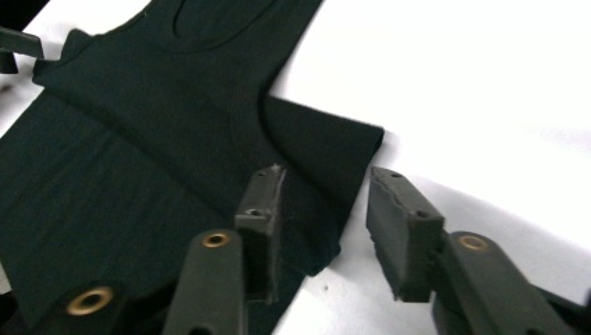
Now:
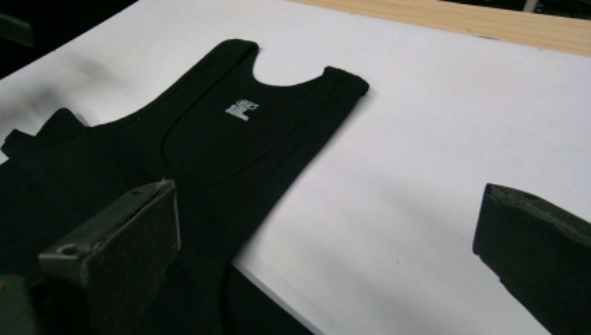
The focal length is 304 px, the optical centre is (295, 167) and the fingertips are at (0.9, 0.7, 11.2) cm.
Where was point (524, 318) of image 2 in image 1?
out of view
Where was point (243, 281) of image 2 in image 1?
[277, 104]
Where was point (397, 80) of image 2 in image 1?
out of view
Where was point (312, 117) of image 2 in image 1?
out of view
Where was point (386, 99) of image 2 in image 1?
out of view
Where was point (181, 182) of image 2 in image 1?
[200, 46]
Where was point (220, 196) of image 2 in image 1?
[242, 43]
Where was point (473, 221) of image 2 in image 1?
out of view
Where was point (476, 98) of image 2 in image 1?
out of view
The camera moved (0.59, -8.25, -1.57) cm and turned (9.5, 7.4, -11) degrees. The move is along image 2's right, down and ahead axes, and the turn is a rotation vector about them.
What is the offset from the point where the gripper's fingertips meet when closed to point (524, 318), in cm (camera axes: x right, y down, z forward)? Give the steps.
Same point in image 1: out of view, so can't triangulate
Depth ~ 15.4 cm
Right of the camera ~ 11.8 cm
Down from the camera ~ 7.8 cm
From the fingertips = (right, down, depth) - fingertips = (11.8, 7.8, 15.4) - (0.9, 0.7, 11.2) = (10.9, 7.1, 4.2) cm
Between the fingers? no
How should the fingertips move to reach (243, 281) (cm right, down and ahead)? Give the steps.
Same point in image 1: (277, 104)
Lens distortion: small
Corrected for the turn = (277, 104) rotated by (-9.5, -7.4, 11) degrees = (246, 149)
Shift in y = 149 - 281 = -132 px
Pixels from centre = 149 - 167 = -18 px
Depth = (focal length * move down - pixels from centre * move ahead) / shift = (304 * (-8.25) - (-18) * (-1.57)) / (-132) = (-2508 - 28.26) / (-132) = -2536.26 / (-132) = 19.2 cm
Right of the camera = (x - centre x) * depth / focal length = (243 - 295) * 19.2 / 304 = -3.3 cm
Down from the camera = (y - centre y) * depth / focal length = (281 - 167) * 19.2 / 304 = 7.2 cm
From the fingertips = (right, down, depth) - fingertips = (-3.3, 7.2, 19.2) - (0.9, 0.7, 11.2) = (-4.2, 6.5, 8.0) cm
Between the fingers? no
